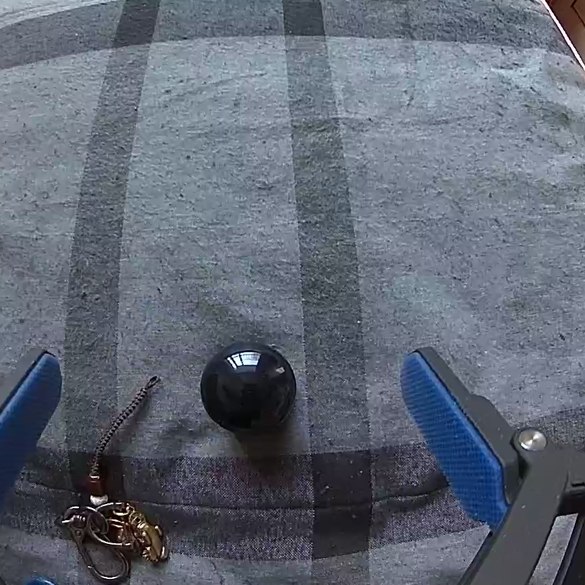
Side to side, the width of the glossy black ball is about 1.5 inches.
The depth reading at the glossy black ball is 5.8 inches.
